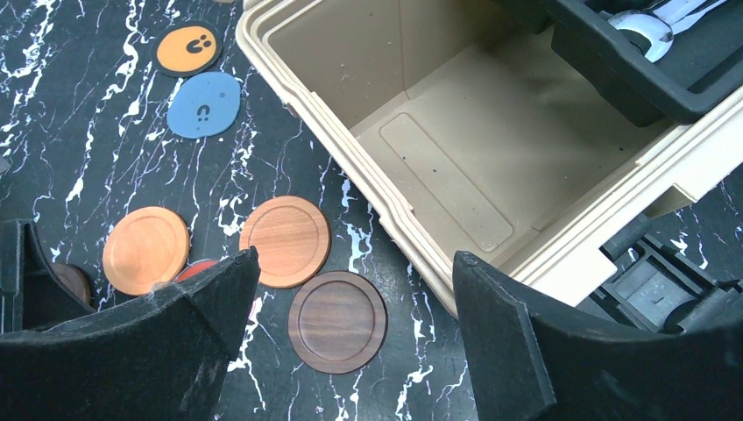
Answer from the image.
The orange marked coaster at (285,228) and the grey-blue coaster at (205,107) differ in distance from the gripper's fingertips, and the farther object is the grey-blue coaster.
direction to move the orange marked coaster at (285,228) to reach the wrench at (659,22), left or right: right
Carrying the dark brown coaster at (339,311) to the grey-blue coaster at (205,107) means a horizontal move to the left in the frame.
